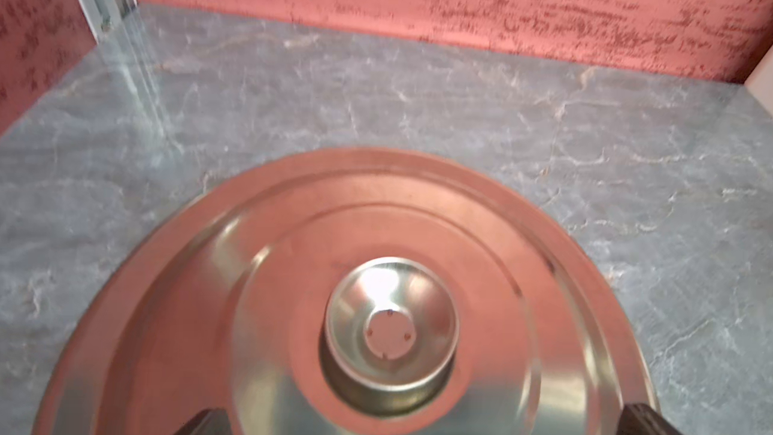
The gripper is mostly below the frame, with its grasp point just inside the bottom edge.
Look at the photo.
**how far ahead of the gripper tips is the steel lid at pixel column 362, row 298 along its axis**
82 mm

**Which direction and how far sideways to align the fingertips with the steel lid?**
left by 28 mm

